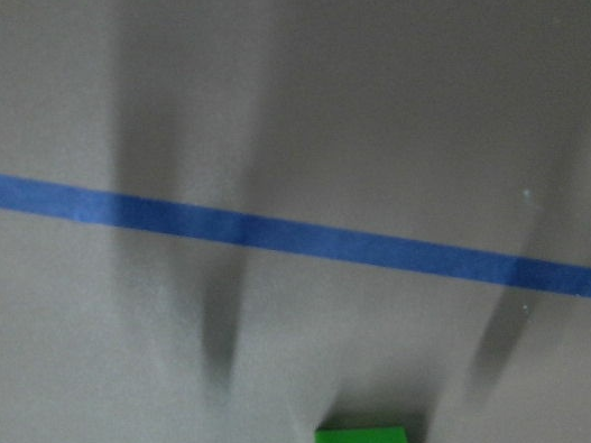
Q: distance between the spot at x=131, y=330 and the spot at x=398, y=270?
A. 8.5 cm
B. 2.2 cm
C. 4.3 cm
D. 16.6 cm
A
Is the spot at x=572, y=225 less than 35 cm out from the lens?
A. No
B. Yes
B
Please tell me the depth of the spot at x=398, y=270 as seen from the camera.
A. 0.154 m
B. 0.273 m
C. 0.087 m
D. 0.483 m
A
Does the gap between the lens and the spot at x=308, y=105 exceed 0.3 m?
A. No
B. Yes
A
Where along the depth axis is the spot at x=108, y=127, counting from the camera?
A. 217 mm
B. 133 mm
B
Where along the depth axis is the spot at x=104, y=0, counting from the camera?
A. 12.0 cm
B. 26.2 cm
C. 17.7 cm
A
